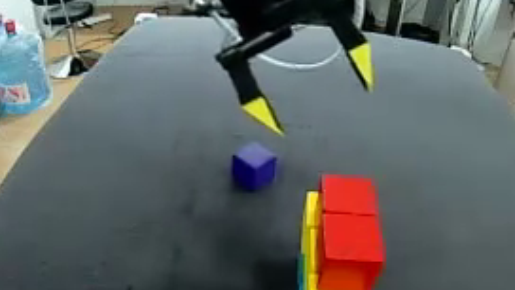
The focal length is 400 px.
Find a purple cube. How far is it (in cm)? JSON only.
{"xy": [254, 163], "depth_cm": 37.8}
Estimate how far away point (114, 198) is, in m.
0.376
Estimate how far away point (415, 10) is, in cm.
268.3
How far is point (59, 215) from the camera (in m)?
0.355
